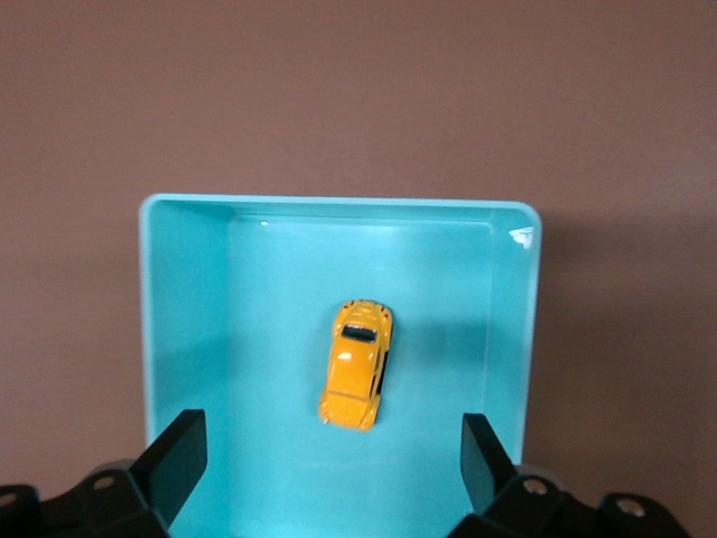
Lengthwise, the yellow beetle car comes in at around 4.0 inches.
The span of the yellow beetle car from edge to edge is 1.7 inches.
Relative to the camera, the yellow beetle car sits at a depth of 13.2 inches.
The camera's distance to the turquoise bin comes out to 14.5 inches.
